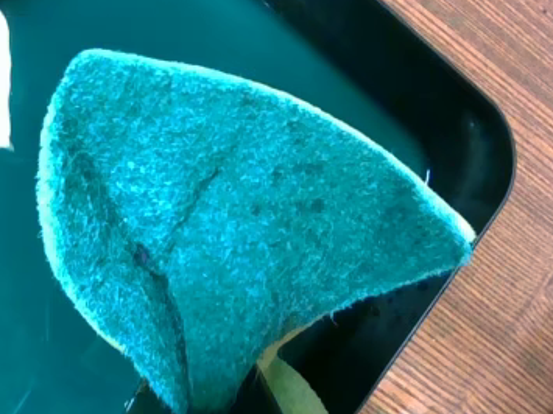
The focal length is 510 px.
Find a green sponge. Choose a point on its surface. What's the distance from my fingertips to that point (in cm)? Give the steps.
Where the fingertips would meet: at (201, 377), depth ≈ 9.5 cm
Green sponge: at (234, 218), depth ≈ 8.1 cm
Forward = object depth - fingertip depth = 8.1 - 9.5 = -1.4 cm
Right of the fingertips ≈ 0.5 cm
Down from the fingertips ≈ -3.1 cm
Straight-line distance = sqrt(forward^2 + right^2 + down^2) = sqrt((-1.4)^2 + 0.5^2 + (-3.1)^2) = 3.4 cm
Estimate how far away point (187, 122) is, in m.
0.078
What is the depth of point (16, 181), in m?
0.179
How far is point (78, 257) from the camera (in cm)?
7.3
